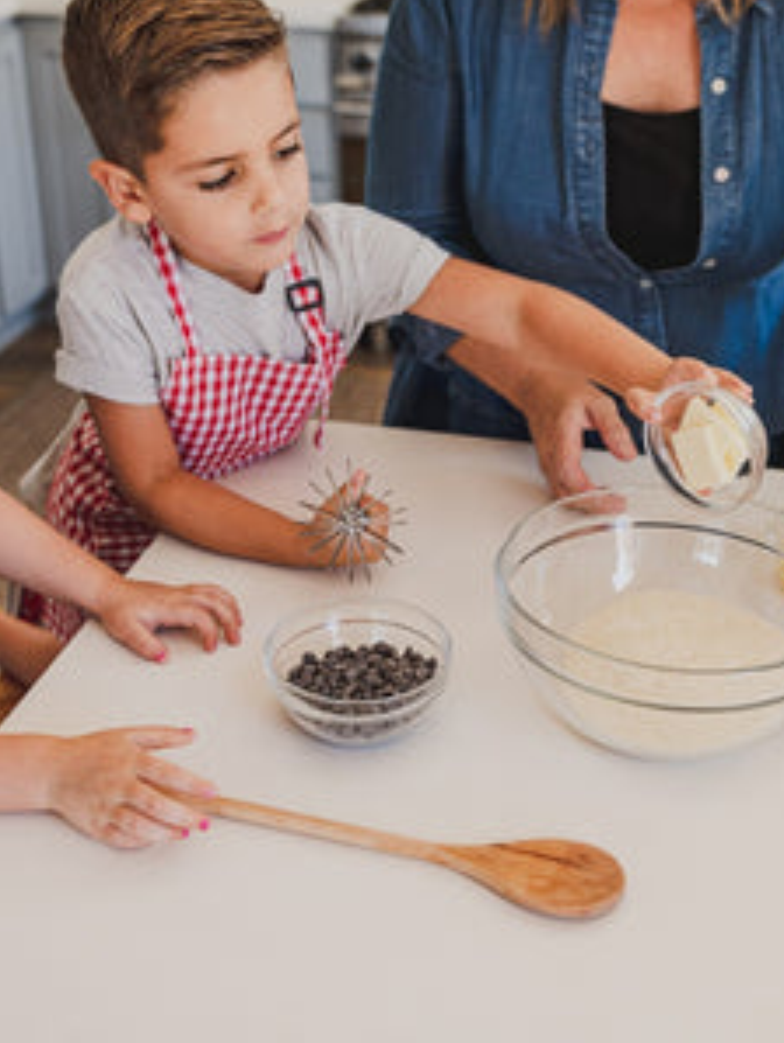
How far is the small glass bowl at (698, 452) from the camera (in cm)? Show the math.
Edges: (704, 382), (704, 507)
Physical size across the view: about 9.9 cm
Size in the image = 507 - 382 = 125 px
Focal length: about 1400 px
Depth = focal length * physical size / size in the image = 1400 * 9.9 / 125 = 110.9 cm
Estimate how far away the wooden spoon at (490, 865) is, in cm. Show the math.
Edges: (187, 806), (617, 860)
Physical size across the view: about 26.9 cm
Size in the image = sqrt((617 - 187)^2 + (860 - 806)^2) = 433 px
Depth = focal length * physical size / size in the image = 1400 * 26.9 / 433 = 87.0 cm
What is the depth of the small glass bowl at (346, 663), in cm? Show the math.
Edges: (264, 662), (451, 662)
Physical size across the view: about 14.2 cm
Size in the image = 451 - 264 = 187 px
Depth = focal length * physical size / size in the image = 1400 * 14.2 / 187 = 106.3 cm
